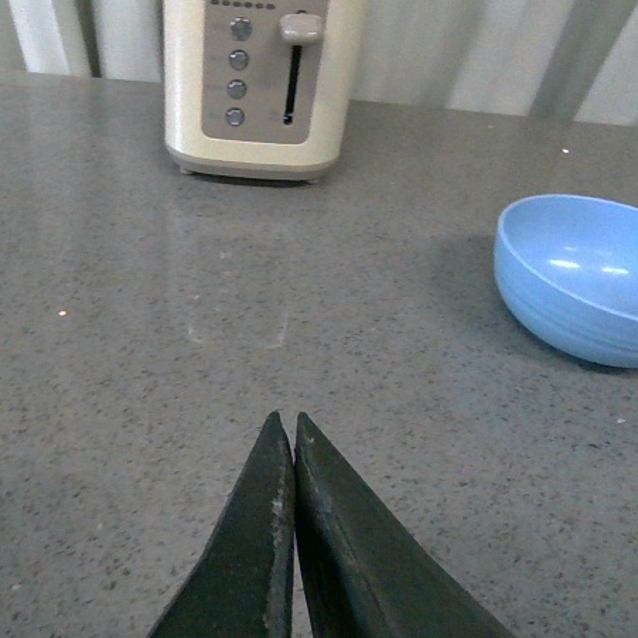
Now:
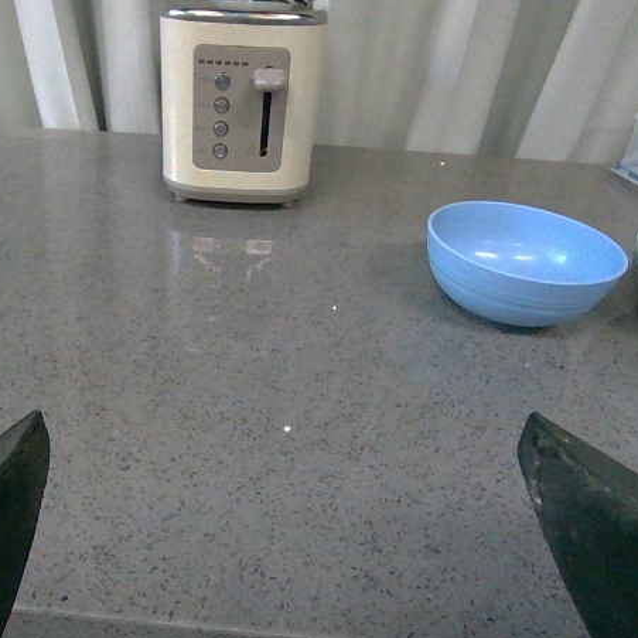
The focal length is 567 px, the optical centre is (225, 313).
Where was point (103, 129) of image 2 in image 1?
[96, 74]
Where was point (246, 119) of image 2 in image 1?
[269, 78]
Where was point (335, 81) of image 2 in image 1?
[371, 23]
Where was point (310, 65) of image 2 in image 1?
[352, 10]
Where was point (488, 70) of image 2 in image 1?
[555, 13]
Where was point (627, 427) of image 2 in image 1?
out of view
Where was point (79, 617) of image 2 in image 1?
out of view
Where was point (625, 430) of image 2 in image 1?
out of view
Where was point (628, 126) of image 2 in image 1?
out of view
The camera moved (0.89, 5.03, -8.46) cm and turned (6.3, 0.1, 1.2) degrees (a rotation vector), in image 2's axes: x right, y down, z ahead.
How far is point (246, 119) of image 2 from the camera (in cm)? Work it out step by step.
Match in image 1: (269, 78)
Lens distortion: small
With the camera's turn undone = (269, 78) rotated by (-6.3, -0.1, -1.2) degrees = (262, 147)
Parallax in y = 147 - 119 = 28 px
Pixels from centre = 147 - 313 = -166 px
Depth = (focal length * move down - pixels from centre * move ahead) / parallax = (567 * 5.03 - (-166) * (-8.46)) / 28 = (2852.01 - 1404.36) / 28 = 1447.65 / 28 = 51.7 cm
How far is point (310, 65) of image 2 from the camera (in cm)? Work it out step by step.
Match in image 1: (352, 10)
Lens distortion: small
With the camera's turn undone = (352, 10) rotated by (-6.3, -0.1, -1.2) degrees = (339, 84)
Parallax in x = 339 - 310 = 29 px
Pixels from centre = 339 - 225 = 114 px
Depth = (focal length * move right - pixels from centre * move ahead) / parallax = (567 * 0.89 - 114 * (-8.46)) / 29 = (504.63 - (-964.44)) / 29 = 1469.07 / 29 = 50.7 cm
